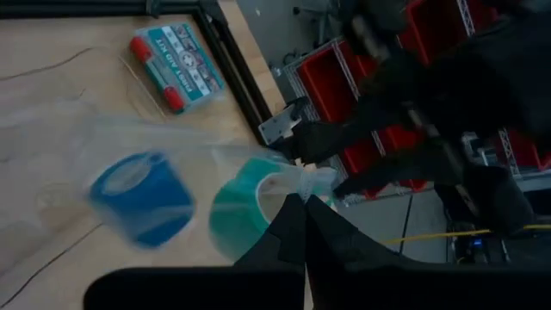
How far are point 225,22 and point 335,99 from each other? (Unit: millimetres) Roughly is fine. 1454 millimetres
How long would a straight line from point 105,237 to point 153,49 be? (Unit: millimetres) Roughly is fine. 295 millimetres
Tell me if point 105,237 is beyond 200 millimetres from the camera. yep
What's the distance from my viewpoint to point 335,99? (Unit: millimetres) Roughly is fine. 1990 millimetres
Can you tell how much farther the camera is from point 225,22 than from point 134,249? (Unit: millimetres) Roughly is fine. 246 millimetres
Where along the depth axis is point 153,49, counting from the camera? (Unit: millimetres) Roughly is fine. 449 millimetres
